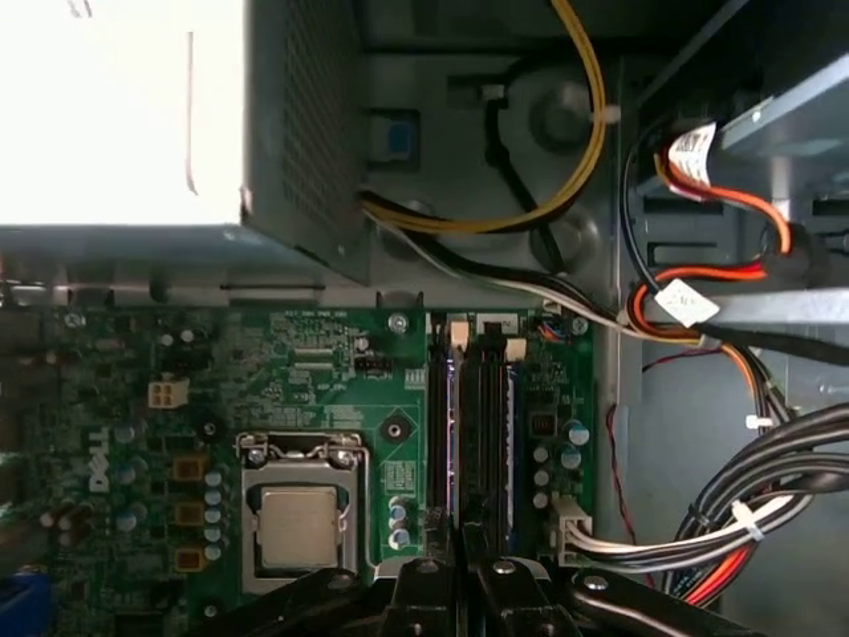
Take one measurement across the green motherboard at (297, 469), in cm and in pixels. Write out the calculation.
Actual size ≈ 22.9 cm
Opposite edges: (30, 473), (594, 465)
Size in pixels = √((594 − 30)² + (473 − 465)²) = 564 px
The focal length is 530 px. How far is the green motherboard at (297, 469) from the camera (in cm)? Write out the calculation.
Distance = focal length × actual size ÷ size in pixels = 530 × 22.9 ÷ 564 = 21.5 cm
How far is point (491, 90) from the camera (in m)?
0.21
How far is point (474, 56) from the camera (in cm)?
22.0
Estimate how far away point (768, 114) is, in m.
0.13
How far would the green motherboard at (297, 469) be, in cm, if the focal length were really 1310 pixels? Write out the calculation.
Distance = focal length × actual size ÷ size in pixels = 1310 × 22.9 ÷ 564 = 53.2 cm
